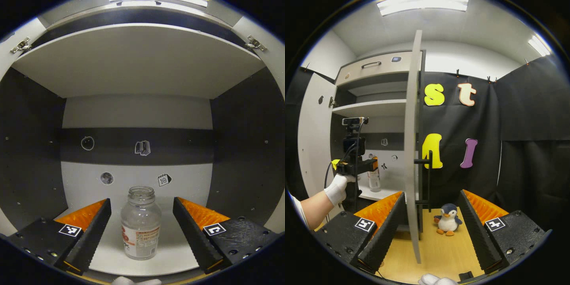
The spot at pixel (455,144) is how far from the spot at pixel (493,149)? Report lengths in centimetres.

roughly 37.3 cm

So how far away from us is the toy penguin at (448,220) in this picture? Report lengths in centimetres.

52.3 cm from the camera.

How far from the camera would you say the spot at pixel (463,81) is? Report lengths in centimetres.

91.0 cm.

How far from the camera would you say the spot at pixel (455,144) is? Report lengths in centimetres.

Somewhere near 93.7 cm.

